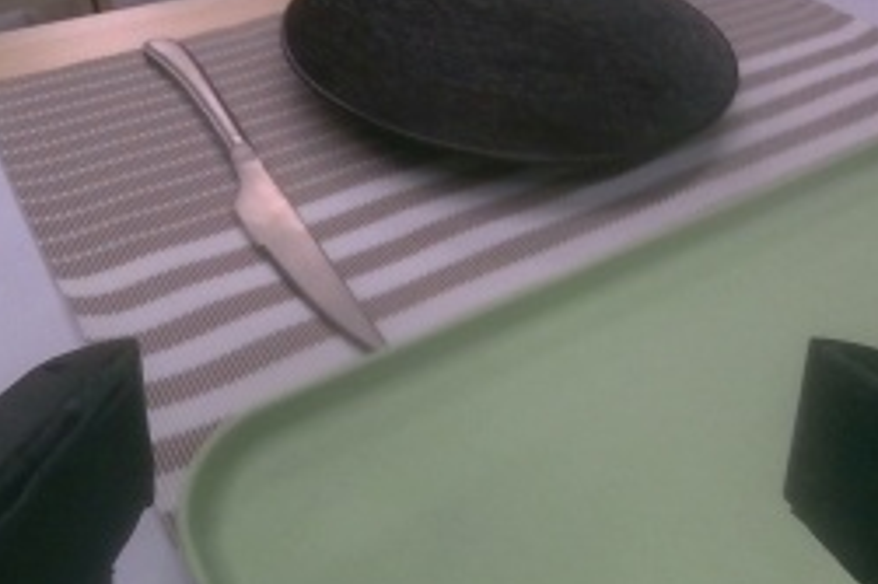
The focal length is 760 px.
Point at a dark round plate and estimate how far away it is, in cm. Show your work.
Position in the image: (515, 54)
Endpoints: (288, 54), (732, 54)
Size in pixels = 732 − 288 = 444 px
Physical size ≈ 20.1 cm
Depth = focal length × physical size ÷ size in pixels = 760 × 20.1 ÷ 444 = 34.4 cm
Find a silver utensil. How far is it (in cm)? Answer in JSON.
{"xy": [278, 232], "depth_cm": 27.8}
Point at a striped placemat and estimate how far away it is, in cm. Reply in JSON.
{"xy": [442, 229], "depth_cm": 28.5}
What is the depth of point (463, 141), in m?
0.292
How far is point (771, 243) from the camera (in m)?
0.286
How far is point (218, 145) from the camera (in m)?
0.318
